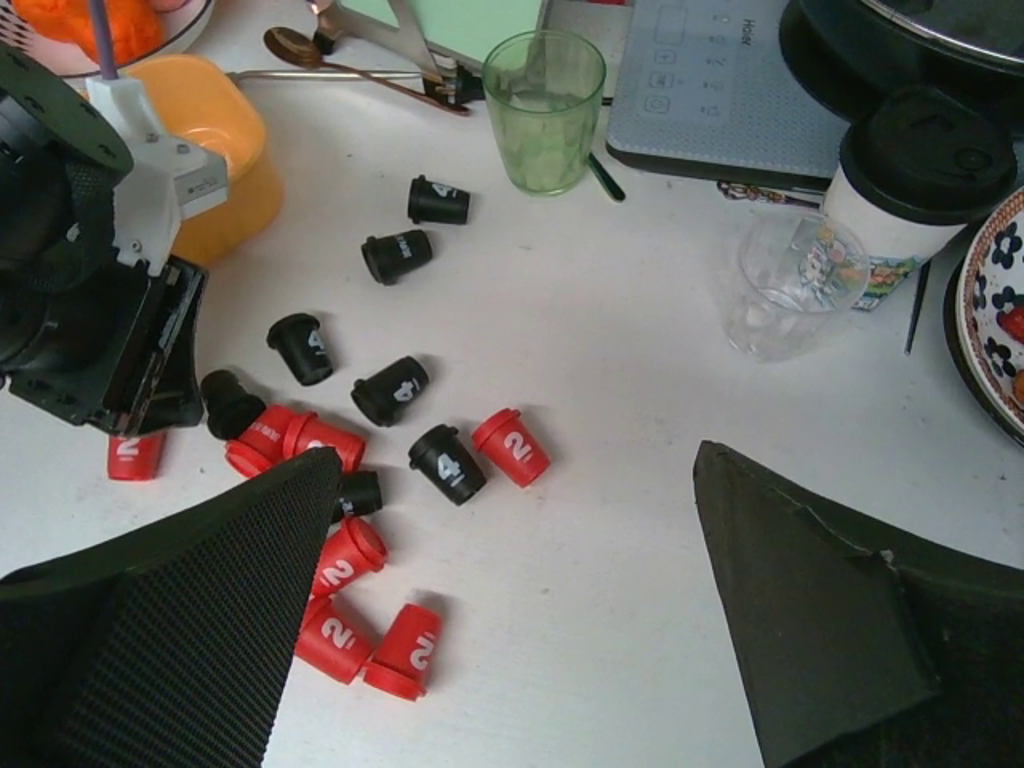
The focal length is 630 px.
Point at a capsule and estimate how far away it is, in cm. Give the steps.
Location: (432, 448)
Opposite edges: (422, 437), (476, 491)
Apparent size = √((476 - 422)² + (491 - 437)²) = 76 px
Physical size ≈ 4.5 cm
Depth = focal length · physical size / apparent size = 630 · 4.5 / 76 = 37.3 cm
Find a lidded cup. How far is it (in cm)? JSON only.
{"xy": [920, 168], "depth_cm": 32.2}
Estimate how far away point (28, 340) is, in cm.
27.3
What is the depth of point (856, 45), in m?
0.379
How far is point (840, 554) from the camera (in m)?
0.082
